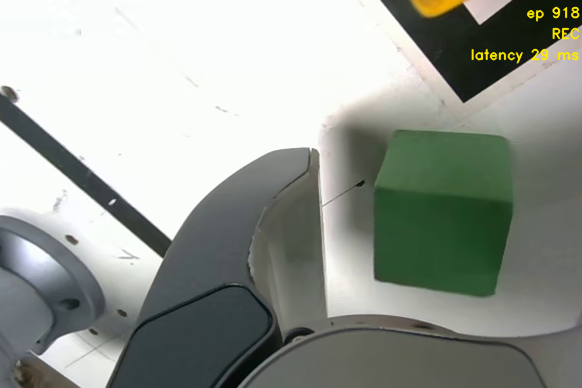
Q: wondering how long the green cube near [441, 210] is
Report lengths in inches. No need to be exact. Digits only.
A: 2
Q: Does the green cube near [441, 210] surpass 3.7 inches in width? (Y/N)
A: N
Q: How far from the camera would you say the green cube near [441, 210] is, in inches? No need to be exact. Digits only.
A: 5
